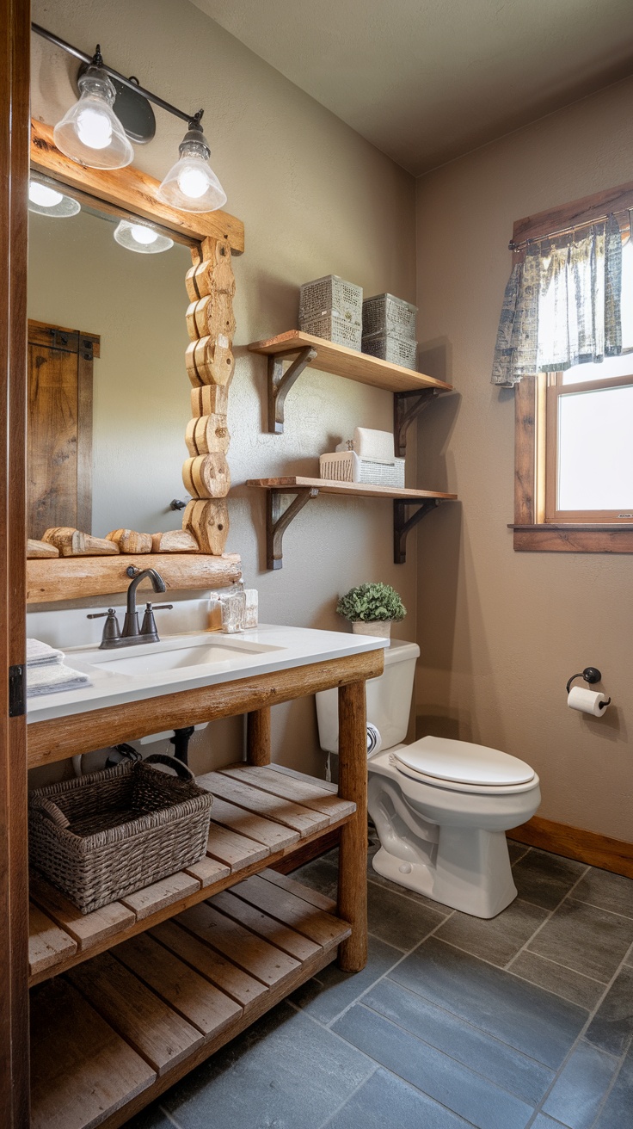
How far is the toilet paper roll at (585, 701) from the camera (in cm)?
224.6
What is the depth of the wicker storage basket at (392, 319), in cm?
244.7
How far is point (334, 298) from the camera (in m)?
2.193
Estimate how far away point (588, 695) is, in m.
2.328
